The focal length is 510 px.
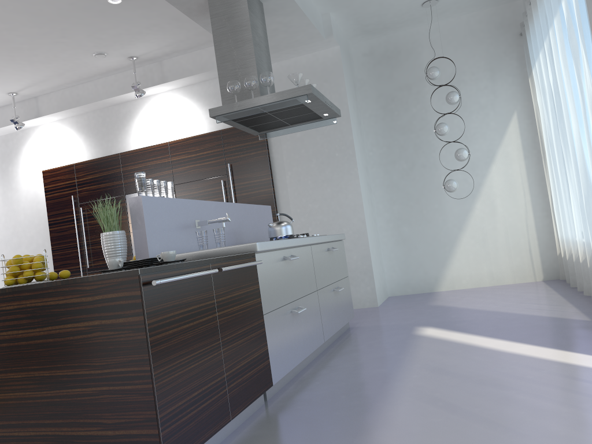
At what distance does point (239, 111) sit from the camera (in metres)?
4.24

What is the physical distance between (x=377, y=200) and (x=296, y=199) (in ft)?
4.05

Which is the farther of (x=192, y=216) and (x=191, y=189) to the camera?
(x=191, y=189)

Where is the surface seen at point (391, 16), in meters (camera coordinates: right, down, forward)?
(1.18, -2.54, 6.35)

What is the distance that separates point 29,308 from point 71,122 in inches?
244

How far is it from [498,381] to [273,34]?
436cm

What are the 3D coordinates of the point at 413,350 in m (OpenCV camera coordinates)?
(0.84, 0.92, 3.67)

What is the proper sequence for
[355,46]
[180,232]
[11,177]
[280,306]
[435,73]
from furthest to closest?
[11,177] > [355,46] > [435,73] > [180,232] > [280,306]

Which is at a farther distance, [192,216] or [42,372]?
[192,216]

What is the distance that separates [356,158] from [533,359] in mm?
3631

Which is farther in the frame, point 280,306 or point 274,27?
point 274,27

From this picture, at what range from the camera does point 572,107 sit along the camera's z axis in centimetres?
421

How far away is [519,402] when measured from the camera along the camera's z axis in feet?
7.74

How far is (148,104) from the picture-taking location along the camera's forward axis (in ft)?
23.4

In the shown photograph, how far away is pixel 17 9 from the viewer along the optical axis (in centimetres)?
497

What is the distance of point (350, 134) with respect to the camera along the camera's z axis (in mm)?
6224

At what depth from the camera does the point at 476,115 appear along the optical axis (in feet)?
21.6

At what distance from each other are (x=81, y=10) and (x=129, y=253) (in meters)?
3.27

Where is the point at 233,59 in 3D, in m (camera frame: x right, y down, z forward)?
(-0.56, -1.44, 4.55)

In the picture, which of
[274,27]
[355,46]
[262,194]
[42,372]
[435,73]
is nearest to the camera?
[42,372]

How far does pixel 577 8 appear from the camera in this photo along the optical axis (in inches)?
142

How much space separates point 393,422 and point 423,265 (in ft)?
15.2

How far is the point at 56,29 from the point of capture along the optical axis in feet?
18.0
